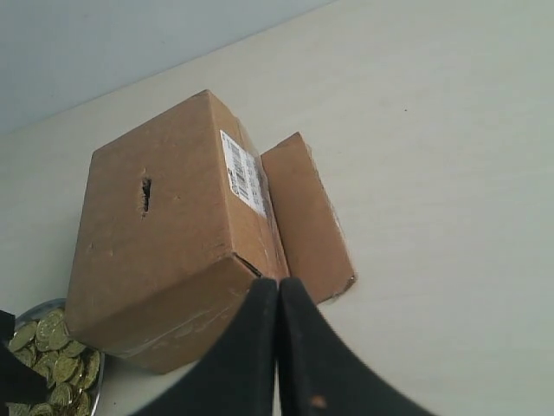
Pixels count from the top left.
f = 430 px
Should a stitched panorama frame go on the right or left edge to reveal more space on the gold coin located at column 66, row 366's side of the gripper?

Left

On which side should I place a label so it sits over the box located at column 179, row 230, right or left?

Left

